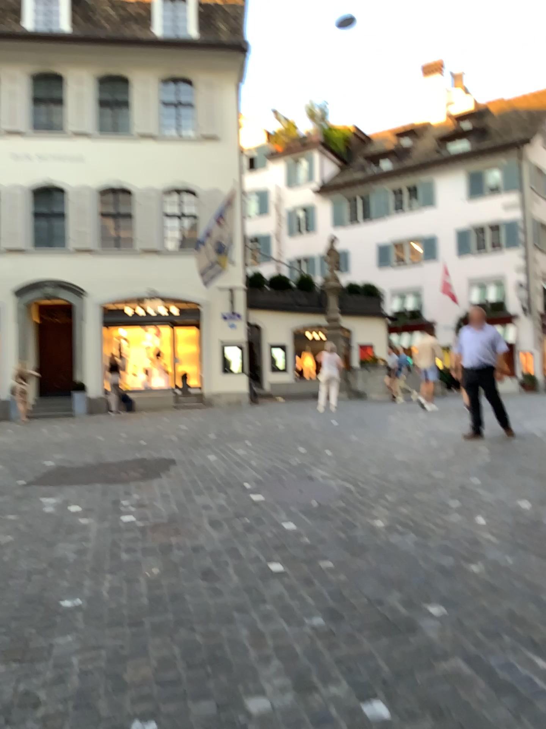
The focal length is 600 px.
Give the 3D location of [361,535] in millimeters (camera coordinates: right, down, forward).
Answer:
(644, 1287, 4301)

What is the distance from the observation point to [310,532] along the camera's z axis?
14.4 ft

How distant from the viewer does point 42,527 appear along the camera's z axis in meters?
4.62

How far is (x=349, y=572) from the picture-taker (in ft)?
11.9

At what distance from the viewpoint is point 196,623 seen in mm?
2938

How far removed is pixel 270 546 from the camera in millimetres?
4078

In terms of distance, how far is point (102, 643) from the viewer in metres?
2.74

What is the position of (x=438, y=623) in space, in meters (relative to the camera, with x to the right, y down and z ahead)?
(0.82, 1.32, 2.96)

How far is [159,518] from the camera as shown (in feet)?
15.6

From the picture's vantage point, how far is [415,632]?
2.87m

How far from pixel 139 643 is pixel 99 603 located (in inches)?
21.2

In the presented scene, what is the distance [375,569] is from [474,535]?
3.27 feet

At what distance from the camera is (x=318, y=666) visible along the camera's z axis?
8.41 feet

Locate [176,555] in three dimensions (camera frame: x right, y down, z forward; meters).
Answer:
(-0.63, 1.31, 3.93)
